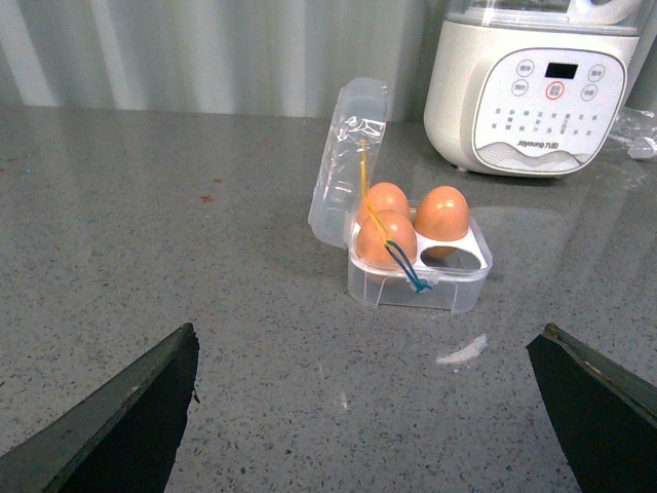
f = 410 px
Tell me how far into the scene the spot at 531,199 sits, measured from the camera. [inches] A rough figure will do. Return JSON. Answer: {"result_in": 18}
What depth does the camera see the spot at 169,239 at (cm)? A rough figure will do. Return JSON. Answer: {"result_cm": 35}
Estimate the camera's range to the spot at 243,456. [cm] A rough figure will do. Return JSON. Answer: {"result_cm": 19}
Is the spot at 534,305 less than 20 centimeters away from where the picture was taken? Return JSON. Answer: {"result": false}
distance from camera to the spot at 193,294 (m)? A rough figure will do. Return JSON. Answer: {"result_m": 0.29}
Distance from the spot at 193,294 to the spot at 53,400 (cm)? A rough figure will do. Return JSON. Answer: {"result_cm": 10}
